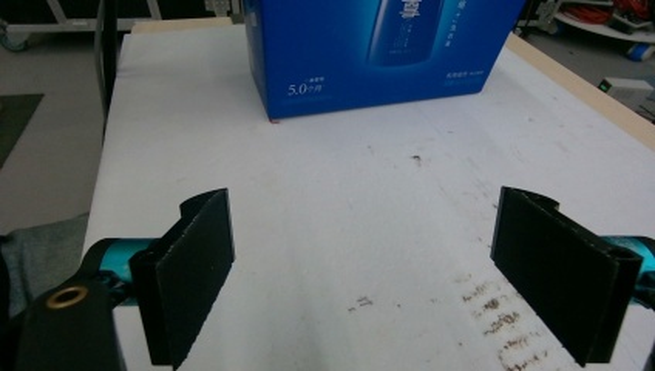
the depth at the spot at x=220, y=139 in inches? 11.7 inches
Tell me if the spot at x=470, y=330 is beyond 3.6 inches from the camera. Yes
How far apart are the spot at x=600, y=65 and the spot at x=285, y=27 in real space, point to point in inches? 100.3 inches
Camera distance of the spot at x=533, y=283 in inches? 3.3 inches
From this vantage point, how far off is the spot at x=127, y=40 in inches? 16.0 inches
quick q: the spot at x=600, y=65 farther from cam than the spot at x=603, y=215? Yes
